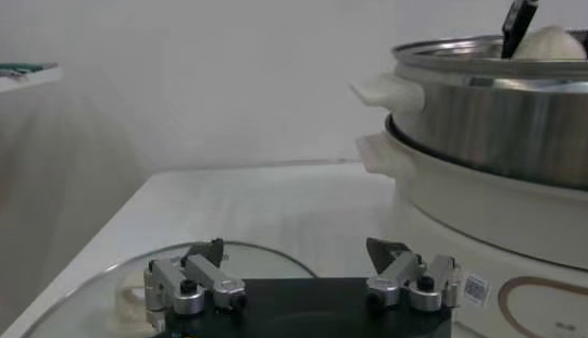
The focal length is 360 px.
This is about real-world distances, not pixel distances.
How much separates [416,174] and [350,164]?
0.371 m

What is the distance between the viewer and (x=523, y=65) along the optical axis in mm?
215

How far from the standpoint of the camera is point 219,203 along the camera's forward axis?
544 mm

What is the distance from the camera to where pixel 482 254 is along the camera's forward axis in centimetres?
26.6

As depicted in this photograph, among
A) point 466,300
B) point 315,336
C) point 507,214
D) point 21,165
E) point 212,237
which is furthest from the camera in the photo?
point 21,165

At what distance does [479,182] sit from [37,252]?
2.958ft

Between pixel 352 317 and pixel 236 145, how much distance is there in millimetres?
558

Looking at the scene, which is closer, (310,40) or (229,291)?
(229,291)

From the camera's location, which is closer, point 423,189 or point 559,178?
point 559,178

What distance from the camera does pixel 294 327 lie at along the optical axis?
0.139m

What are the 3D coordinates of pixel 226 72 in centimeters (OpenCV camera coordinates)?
(-12.0, -17.1, 62.5)

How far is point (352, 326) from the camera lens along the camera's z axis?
0.460ft

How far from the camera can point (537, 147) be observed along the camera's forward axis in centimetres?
22.1

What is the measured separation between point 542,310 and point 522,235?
0.054m

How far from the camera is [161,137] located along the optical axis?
2.207 feet

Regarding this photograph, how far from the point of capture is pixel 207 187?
60.2 cm

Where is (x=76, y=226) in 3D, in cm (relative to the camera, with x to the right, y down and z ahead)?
(-47.3, 12.5, 75.1)

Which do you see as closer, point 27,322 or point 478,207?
point 478,207

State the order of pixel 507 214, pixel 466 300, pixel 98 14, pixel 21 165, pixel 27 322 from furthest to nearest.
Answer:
pixel 21 165 > pixel 98 14 > pixel 27 322 > pixel 466 300 > pixel 507 214

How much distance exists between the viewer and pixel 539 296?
248mm

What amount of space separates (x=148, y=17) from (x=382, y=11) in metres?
0.390

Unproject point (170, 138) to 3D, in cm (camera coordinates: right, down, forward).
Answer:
(-23.8, -5.8, 67.4)

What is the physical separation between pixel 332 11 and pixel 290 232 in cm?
36.6
